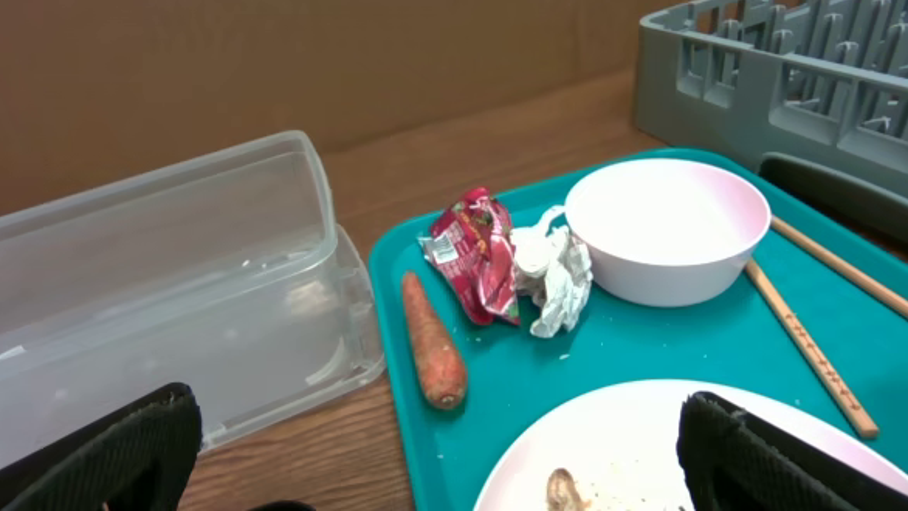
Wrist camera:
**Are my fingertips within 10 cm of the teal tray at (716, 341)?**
No

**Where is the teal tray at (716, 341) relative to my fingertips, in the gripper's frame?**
Move 15.7 cm to the right, 10.9 cm down and 15.9 cm forward.

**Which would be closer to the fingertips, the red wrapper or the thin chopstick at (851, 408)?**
The thin chopstick is nearer.

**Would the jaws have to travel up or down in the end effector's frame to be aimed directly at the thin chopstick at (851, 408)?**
You'd move down.

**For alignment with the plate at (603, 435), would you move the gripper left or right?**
For the plate, it's right.

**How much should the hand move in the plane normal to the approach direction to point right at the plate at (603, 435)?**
In the gripper's frame, pointing the fingers straight at the plate at (603, 435) calls for a shift of 7.8 cm to the right and 12.1 cm down.

